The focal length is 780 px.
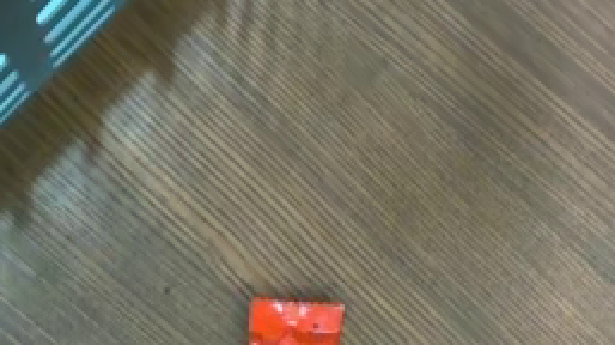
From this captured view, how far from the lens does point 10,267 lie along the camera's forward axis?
0.894 feet

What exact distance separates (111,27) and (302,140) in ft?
0.27

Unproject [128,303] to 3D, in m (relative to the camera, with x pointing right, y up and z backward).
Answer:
(-0.067, -0.048, -0.279)

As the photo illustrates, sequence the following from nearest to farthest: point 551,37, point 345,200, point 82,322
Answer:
1. point 82,322
2. point 345,200
3. point 551,37

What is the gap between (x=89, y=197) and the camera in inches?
11.05

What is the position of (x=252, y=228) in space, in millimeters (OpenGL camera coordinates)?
(-21, -21, -291)

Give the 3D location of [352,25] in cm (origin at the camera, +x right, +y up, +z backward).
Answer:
(1.6, 5.5, -30.6)

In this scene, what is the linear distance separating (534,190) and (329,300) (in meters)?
0.09

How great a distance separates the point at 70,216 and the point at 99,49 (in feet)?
0.21

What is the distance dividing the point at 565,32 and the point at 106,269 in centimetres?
19.7

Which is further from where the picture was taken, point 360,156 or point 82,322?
point 360,156

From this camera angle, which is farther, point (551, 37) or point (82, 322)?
point (551, 37)

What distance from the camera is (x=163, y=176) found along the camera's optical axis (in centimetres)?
28.7

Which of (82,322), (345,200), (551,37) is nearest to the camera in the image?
(82,322)

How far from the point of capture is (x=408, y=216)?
30.3cm

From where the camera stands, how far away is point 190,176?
0.29m

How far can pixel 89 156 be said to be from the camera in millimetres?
282

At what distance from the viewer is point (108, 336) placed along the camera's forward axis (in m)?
0.28

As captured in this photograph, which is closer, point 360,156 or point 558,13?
point 360,156

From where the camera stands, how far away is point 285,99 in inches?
11.74

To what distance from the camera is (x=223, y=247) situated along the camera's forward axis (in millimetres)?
288

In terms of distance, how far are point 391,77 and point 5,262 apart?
0.525 ft

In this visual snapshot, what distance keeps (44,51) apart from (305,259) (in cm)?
12.6
